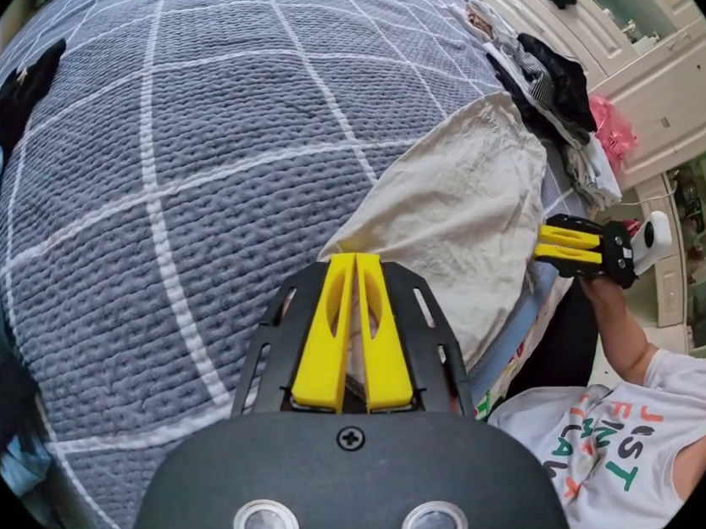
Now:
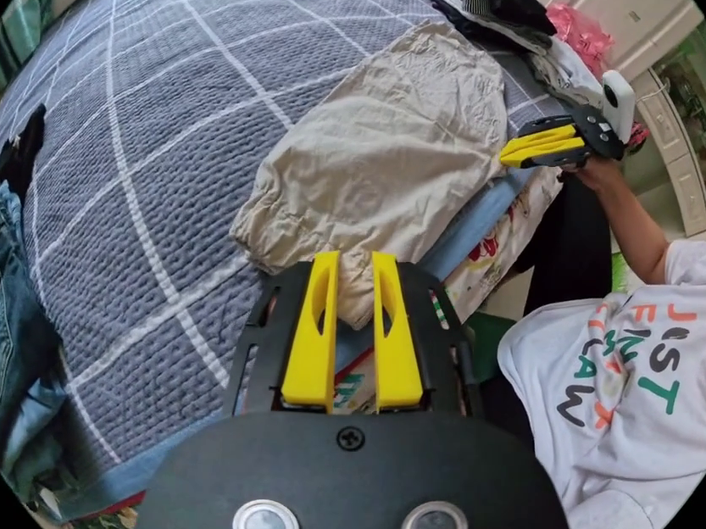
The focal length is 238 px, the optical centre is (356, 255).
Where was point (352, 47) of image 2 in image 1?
[436, 108]
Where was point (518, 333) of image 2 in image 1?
[506, 409]
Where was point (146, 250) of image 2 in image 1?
[181, 327]
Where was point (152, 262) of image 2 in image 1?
[190, 345]
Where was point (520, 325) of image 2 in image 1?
[510, 403]
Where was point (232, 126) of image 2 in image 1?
[318, 176]
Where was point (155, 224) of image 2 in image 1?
[198, 291]
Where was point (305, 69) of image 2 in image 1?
[395, 122]
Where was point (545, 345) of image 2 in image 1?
[531, 426]
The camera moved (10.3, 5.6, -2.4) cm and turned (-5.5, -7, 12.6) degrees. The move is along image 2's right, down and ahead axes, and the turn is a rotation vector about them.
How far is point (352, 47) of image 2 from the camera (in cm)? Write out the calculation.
In image 1: (436, 108)
Lens distortion: too large to triangulate
Estimated depth ~ 28.0 cm
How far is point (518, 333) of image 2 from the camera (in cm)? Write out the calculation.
In image 1: (506, 409)
Lens distortion: too large to triangulate
Estimated depth ~ 36.6 cm
